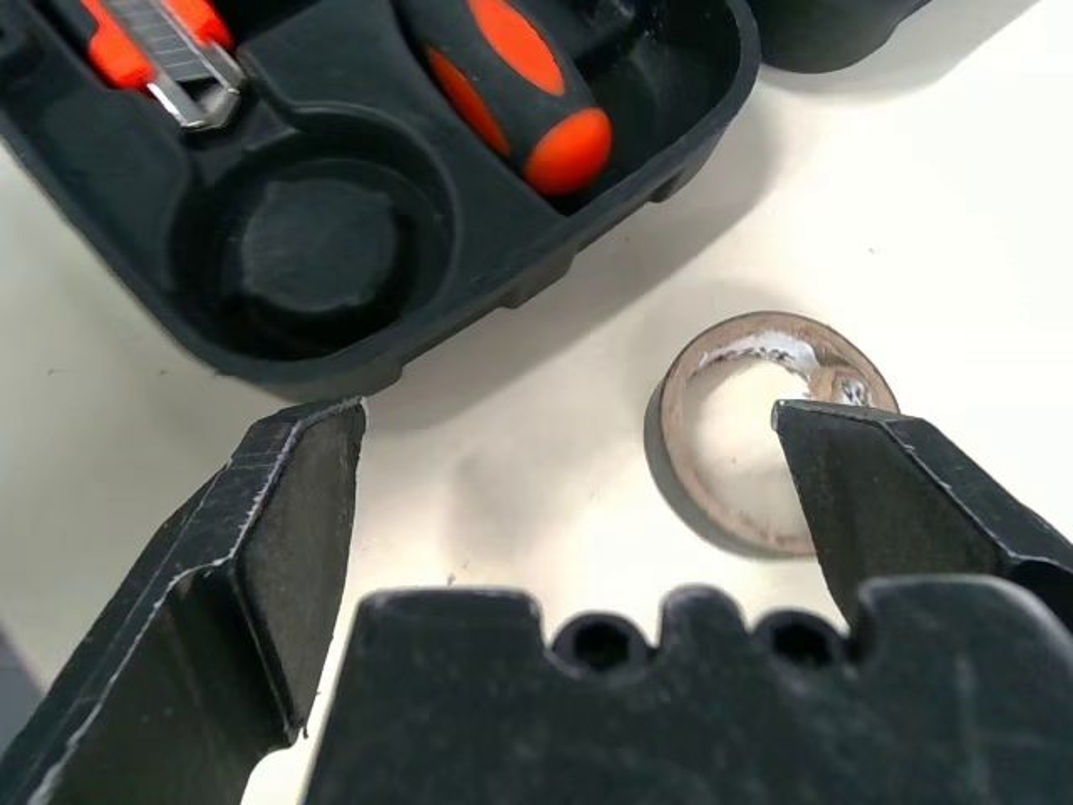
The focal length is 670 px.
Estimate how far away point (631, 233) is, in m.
0.16
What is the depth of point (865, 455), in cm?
8.1
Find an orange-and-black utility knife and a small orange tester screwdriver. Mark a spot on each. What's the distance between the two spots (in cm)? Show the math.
Orange-and-black utility knife: at (165, 49), depth ≈ 14.8 cm
Small orange tester screwdriver: at (508, 79), depth ≈ 14.1 cm
Gap in the image plane ≈ 7.8 cm
Depth gap = 14.8 - 14.1 = 0.7 cm
Total distance = sqrt(gap in the image plane^2 + depth gap^2) = sqrt(7.8^2 + 0.7^2) = 7.8 cm
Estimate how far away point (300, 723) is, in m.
0.07
